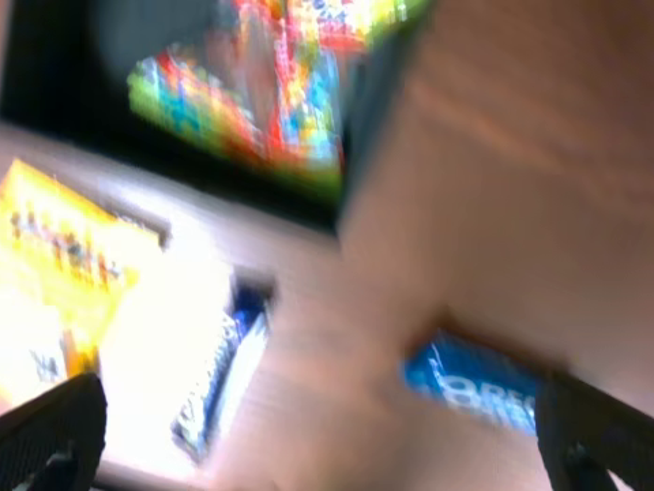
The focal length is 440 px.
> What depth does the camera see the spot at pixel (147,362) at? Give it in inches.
13.9
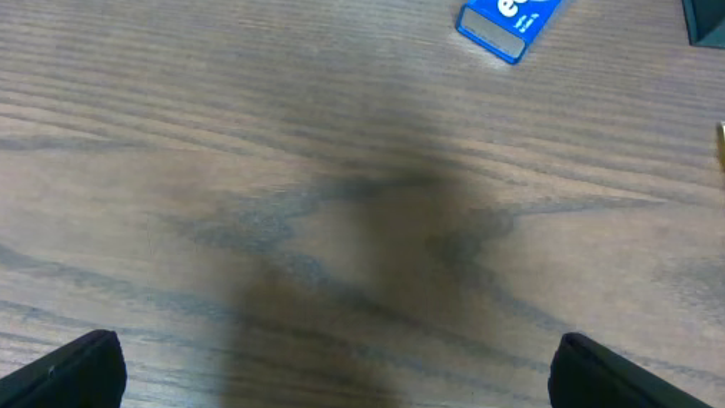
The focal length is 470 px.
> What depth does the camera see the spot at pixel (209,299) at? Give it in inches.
7.7
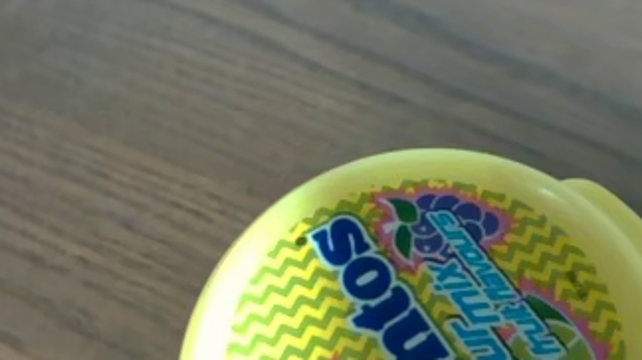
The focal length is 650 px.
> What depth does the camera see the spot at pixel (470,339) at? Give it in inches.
2.6
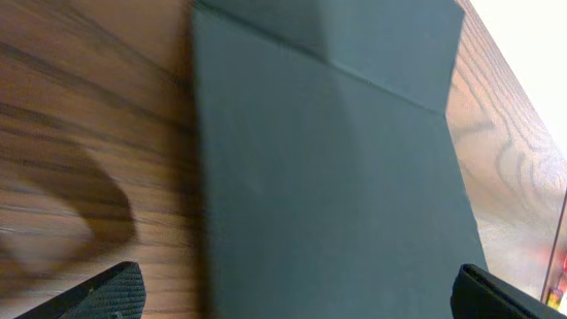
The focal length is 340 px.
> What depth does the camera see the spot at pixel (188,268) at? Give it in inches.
4.9
